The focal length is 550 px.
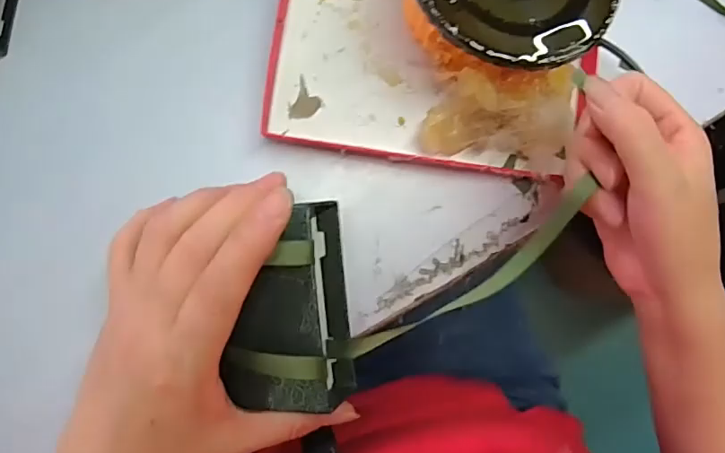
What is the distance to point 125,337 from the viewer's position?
21.7 centimetres

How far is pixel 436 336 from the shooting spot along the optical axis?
1.505 ft

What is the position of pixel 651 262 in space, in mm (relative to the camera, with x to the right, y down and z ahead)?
(136, 17, 234)

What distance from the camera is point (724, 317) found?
237 mm

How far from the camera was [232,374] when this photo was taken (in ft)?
0.79

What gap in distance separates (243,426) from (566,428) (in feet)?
0.94

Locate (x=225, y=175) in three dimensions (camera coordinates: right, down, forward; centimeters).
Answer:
(-8.1, -3.0, 31.8)

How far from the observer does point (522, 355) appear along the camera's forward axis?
0.46 meters

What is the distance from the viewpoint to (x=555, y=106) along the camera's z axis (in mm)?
284

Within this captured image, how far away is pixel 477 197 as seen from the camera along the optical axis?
0.33 m

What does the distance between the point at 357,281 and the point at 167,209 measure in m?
0.12

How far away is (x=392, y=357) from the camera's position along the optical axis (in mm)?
446

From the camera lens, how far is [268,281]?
234 millimetres

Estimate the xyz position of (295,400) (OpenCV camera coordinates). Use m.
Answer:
(-0.031, 0.077, 0.236)
